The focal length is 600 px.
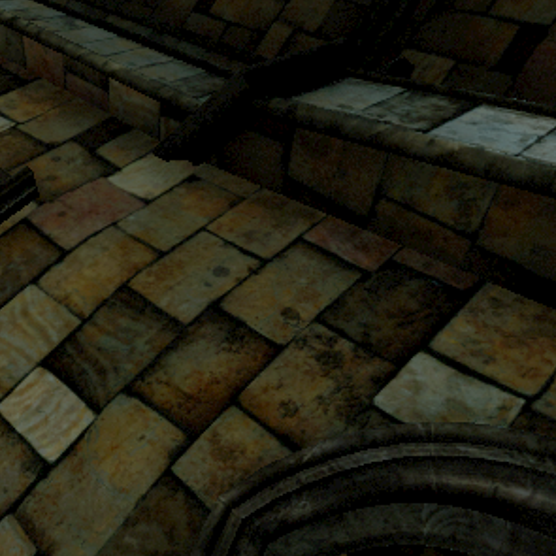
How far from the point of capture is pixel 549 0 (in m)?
4.84

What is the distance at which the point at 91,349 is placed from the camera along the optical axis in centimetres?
269

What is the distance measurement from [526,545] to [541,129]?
187 centimetres

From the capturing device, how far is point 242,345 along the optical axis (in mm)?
2657

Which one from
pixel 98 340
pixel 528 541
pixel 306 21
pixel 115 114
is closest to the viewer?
pixel 528 541

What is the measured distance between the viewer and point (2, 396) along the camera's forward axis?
2591 millimetres

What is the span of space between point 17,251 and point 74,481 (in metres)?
1.44

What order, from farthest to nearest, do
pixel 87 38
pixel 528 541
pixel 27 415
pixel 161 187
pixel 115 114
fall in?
pixel 87 38
pixel 115 114
pixel 161 187
pixel 27 415
pixel 528 541

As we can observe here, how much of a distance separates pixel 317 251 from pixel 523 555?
1.58m

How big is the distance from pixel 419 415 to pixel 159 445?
3.35 feet

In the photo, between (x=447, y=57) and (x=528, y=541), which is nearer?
(x=528, y=541)

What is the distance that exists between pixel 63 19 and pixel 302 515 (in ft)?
14.0

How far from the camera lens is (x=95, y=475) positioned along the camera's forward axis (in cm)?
231

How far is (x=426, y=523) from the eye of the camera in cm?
230

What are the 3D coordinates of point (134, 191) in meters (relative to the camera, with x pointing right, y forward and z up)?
(-0.87, 3.55, 0.51)

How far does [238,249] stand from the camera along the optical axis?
3.15 m

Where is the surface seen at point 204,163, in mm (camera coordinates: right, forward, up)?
(-486, 3794, 706)

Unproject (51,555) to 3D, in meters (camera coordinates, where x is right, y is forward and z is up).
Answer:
(-0.88, 2.15, -1.07)

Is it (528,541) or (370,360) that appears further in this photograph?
(370,360)

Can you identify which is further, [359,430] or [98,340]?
[98,340]

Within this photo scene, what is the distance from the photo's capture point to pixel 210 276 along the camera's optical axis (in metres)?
2.99

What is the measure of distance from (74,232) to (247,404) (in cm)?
149

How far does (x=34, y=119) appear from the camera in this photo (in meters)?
4.07
